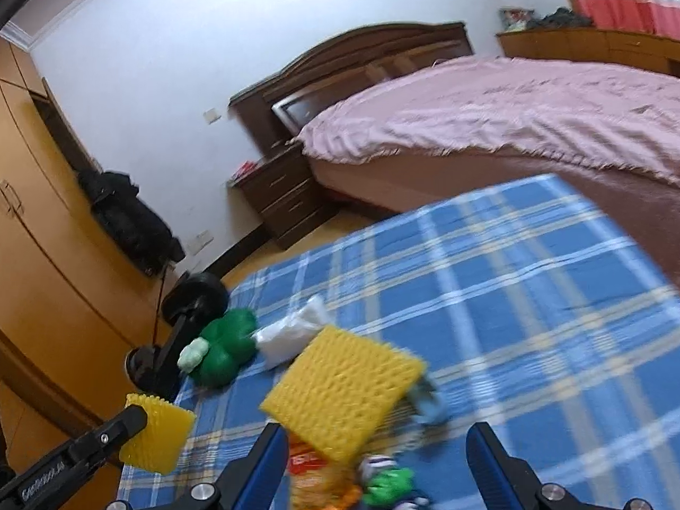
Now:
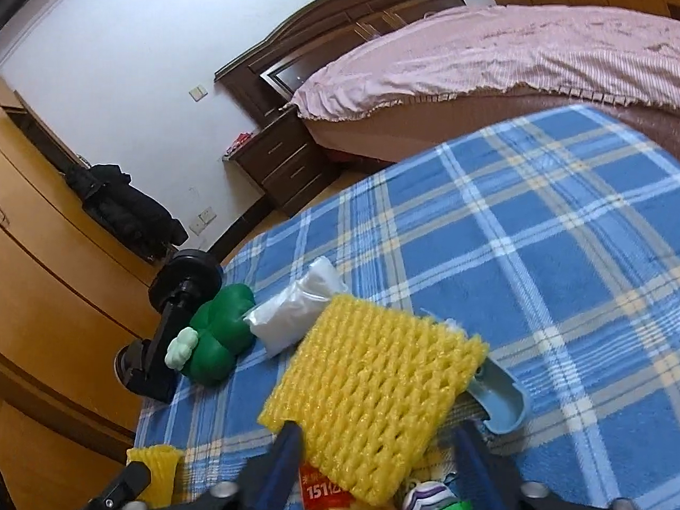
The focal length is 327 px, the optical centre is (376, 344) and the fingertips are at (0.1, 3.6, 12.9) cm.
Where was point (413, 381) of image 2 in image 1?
[371, 383]
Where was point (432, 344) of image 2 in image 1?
[387, 360]
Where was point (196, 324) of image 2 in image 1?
[207, 336]
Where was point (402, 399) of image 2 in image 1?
[364, 395]
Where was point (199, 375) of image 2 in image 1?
[206, 377]
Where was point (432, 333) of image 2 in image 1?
[388, 354]
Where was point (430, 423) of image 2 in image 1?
[380, 410]
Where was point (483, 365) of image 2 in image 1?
[422, 377]
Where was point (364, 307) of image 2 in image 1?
[345, 335]
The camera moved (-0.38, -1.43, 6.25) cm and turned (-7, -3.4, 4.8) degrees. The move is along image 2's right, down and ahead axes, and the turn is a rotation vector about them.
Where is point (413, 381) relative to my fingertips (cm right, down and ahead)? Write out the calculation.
Same point in image 1: (371, 383)
Lens distortion: small
With the camera's turn undone = (371, 383) rotated by (7, 3.4, -4.8) degrees = (392, 342)
Parallax in y = 342 - 381 = -39 px
Pixels from centre = 342 - 344 = -2 px
Depth = (focal length * move down - pixels from centre * move ahead) / parallax = (327 * (-1.43) - (-2) * 6.25) / (-39) = (-467.61 - (-12.5)) / (-39) = -455.11 / (-39) = 11.7 cm
Right of the camera = (x - centre x) * depth / focal length = (413 - 376) * 11.7 / 327 = 1.3 cm
Down from the camera = (y - centre y) * depth / focal length = (381 - 344) * 11.7 / 327 = 1.3 cm
From the fingertips = (right, down, depth) - fingertips = (1.3, 1.3, 11.7) - (0.1, 3.6, 12.9) = (1.2, -2.3, -1.2) cm
Is that point where the fingertips would close? no
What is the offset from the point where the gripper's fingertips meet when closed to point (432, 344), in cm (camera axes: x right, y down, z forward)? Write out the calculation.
Same point in image 1: (387, 360)
Lens distortion: small
With the camera's turn undone = (387, 360) rotated by (7, 3.4, -4.8) degrees = (406, 318)
Parallax in x = 406 - 432 = -26 px
Pixels from centre = 406 - 376 = 30 px
Depth = (focal length * move right - pixels from centre * move ahead) / parallax = (327 * (-0.38) - 30 * 6.25) / (-26) = (-124.26 - 187.5) / (-26) = -311.76 / (-26) = 12.0 cm
Right of the camera = (x - centre x) * depth / focal length = (432 - 376) * 12.0 / 327 = 2.1 cm
Down from the camera = (y - centre y) * depth / focal length = (344 - 344) * 12.0 / 327 = 0.0 cm
From the fingertips = (right, down, depth) - fingertips = (2.1, 0.0, 12.0) - (0.1, 3.6, 12.9) = (2.0, -3.6, -0.9) cm
Is that point where the fingertips would close? no
